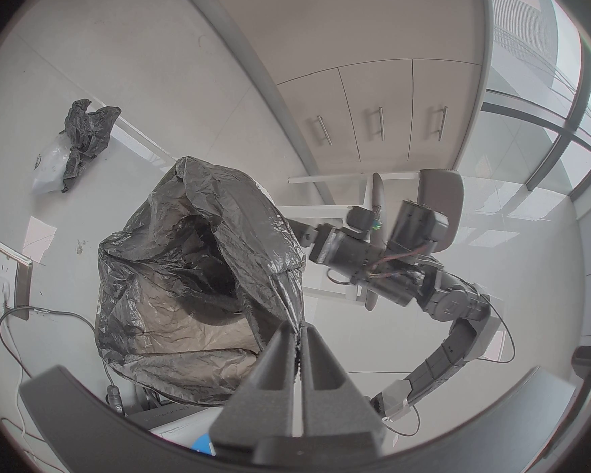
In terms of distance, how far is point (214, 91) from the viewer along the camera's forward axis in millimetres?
400

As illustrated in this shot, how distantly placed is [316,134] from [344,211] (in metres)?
0.461

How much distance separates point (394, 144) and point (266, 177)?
55.3cm

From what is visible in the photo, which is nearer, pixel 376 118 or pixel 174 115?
pixel 174 115

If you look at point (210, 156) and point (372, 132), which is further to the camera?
point (372, 132)

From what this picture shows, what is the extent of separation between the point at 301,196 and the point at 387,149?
1.701 ft

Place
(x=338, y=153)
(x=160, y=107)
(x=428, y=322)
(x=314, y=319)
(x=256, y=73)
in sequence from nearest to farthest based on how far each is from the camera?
(x=160, y=107), (x=256, y=73), (x=338, y=153), (x=428, y=322), (x=314, y=319)

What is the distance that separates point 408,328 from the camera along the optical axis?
103.4 cm

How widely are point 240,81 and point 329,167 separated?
576 mm

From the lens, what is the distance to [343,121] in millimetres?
580

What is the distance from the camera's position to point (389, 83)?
1.260ft

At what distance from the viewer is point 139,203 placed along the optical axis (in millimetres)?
298

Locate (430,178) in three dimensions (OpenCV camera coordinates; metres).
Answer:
(0.519, -0.222, 0.549)

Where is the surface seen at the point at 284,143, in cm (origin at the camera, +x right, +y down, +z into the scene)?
(-5.4, -44.8, 77.8)

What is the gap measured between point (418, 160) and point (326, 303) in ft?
3.992

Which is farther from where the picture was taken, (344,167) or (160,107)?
(344,167)

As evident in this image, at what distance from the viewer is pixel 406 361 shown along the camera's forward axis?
0.924 meters

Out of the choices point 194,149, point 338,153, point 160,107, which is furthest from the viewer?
point 338,153

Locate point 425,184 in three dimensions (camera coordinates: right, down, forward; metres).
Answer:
(0.511, -0.202, 0.571)

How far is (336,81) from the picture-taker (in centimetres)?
43.3

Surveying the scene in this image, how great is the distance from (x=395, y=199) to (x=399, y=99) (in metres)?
0.658

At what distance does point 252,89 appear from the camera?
0.538m

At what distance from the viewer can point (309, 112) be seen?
577 millimetres
